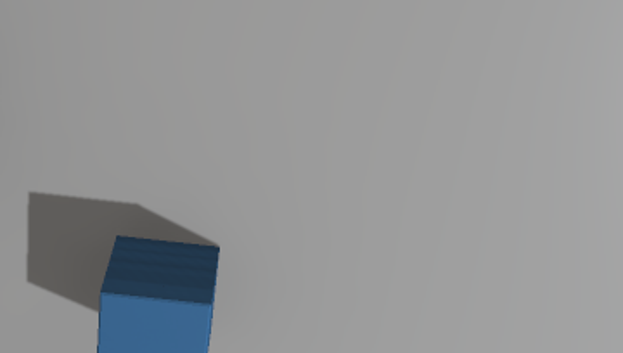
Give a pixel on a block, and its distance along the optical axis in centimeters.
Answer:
(156, 314), 23.5 centimeters

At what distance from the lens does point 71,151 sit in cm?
24.3

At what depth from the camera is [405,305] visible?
26.0 cm

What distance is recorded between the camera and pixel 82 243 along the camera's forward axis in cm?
25.3

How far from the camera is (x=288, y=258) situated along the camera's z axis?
0.25m

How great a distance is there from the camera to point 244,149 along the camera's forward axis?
0.794ft

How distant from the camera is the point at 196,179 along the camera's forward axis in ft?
0.81

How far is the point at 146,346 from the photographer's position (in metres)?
0.24
